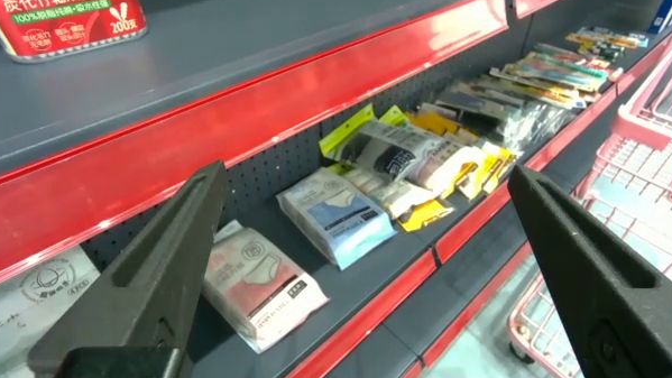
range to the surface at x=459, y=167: 70 cm.
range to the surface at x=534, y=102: 86 cm.
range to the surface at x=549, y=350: 92 cm.
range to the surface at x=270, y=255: 58 cm.
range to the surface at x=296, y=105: 24 cm.
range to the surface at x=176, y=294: 9 cm.
